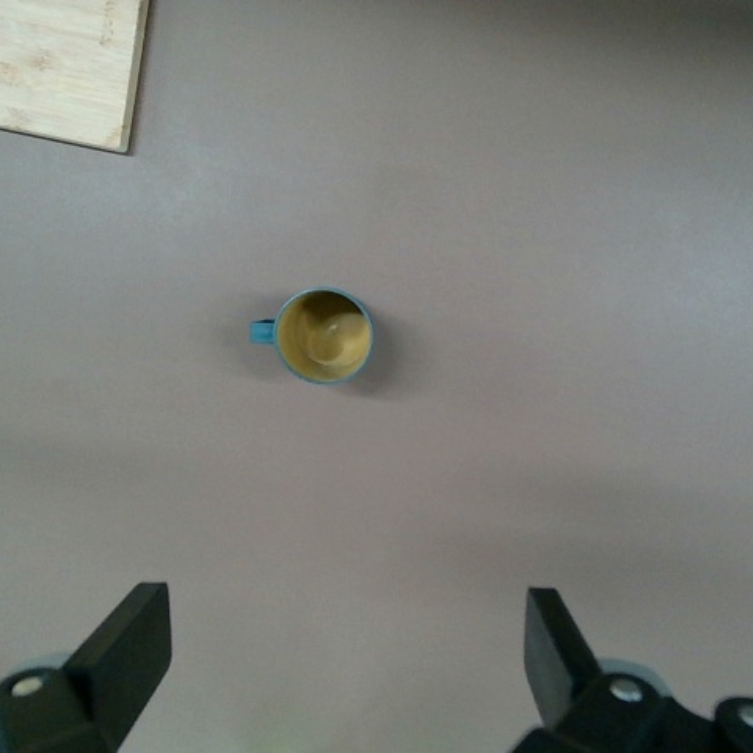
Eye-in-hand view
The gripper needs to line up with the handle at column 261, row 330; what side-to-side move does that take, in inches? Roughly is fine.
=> Left: 4 in
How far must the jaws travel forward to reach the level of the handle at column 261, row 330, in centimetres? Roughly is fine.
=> 36 cm
